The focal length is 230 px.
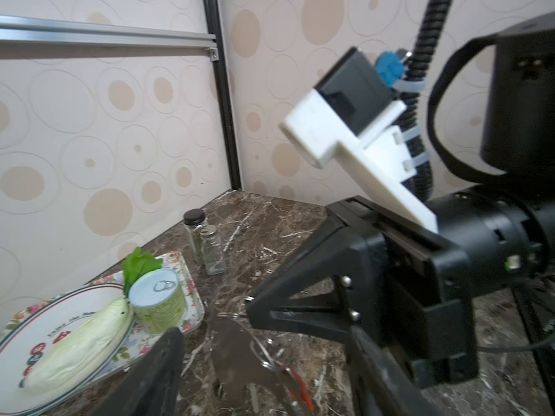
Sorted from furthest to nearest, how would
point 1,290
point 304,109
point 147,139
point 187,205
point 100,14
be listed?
point 187,205, point 147,139, point 100,14, point 1,290, point 304,109

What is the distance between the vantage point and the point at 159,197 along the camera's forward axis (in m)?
0.627

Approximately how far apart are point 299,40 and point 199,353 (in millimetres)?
678

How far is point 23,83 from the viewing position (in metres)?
0.365

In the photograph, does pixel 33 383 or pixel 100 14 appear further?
pixel 100 14

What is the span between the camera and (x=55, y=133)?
41.3cm

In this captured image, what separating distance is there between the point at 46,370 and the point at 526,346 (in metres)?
0.608

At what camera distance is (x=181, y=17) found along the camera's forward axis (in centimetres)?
59.7

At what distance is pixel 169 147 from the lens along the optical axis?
2.073ft

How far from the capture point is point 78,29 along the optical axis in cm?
39.6

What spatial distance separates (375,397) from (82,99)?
0.615m

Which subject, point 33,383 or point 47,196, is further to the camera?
point 47,196

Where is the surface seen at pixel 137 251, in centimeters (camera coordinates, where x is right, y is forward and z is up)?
(-23.2, 37.1, -6.7)

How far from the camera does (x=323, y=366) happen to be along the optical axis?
1.013ft

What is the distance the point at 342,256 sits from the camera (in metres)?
0.123

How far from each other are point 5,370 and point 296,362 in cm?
40.6

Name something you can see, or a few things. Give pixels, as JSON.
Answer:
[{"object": "red-tag key", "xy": [302, 387]}]

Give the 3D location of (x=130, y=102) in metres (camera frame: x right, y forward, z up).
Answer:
(-0.345, 0.521, 0.230)
